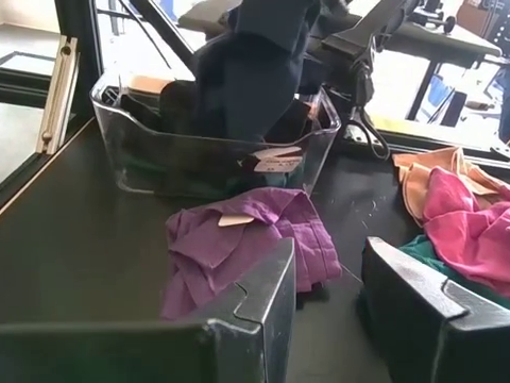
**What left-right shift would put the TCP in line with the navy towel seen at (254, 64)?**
54 millimetres left.

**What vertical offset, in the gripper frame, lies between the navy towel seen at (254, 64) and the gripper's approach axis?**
54 millimetres up.

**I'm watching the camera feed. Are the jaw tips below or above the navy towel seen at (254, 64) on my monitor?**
Below.

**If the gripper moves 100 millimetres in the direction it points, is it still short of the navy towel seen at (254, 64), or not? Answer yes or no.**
Yes.

